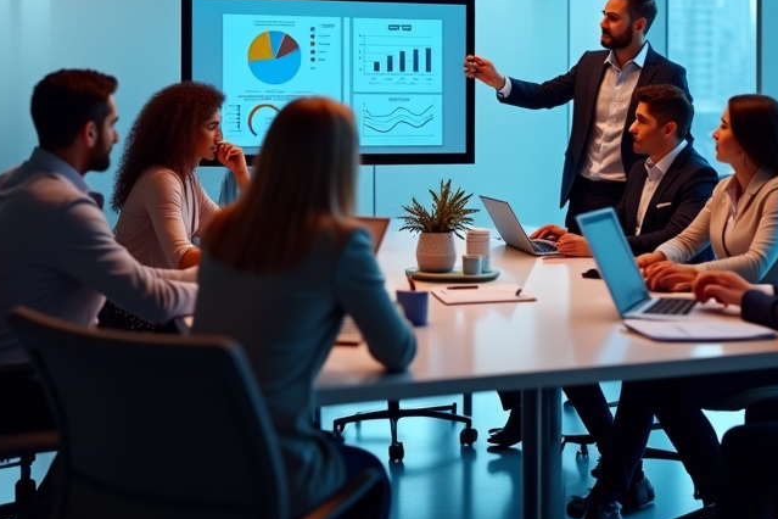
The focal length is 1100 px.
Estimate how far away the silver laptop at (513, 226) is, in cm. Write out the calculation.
Edges: (480, 195), (547, 255)
Real size ≈ 31.6 cm
Size in pixels = sqrt((547 - 480)^2 + (255 - 195)^2) = 90 px
Depth = focal length * real size / size in pixels = 1100 * 31.6 / 90 = 386.2 cm
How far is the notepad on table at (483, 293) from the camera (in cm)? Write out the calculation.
Edges: (435, 297), (532, 293)
Real size ≈ 26.4 cm
Size in pixels = sqrt((532 - 435)^2 + (297 - 293)^2) = 97 px
Depth = focal length * real size / size in pixels = 1100 * 26.4 / 97 = 299.4 cm
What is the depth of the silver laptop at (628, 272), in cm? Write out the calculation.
Edges: (578, 216), (672, 318)
Real size ≈ 34.2 cm
Size in pixels = sqrt((672 - 578)^2 + (318 - 216)^2) = 139 px
Depth = focal length * real size / size in pixels = 1100 * 34.2 / 139 = 270.6 cm
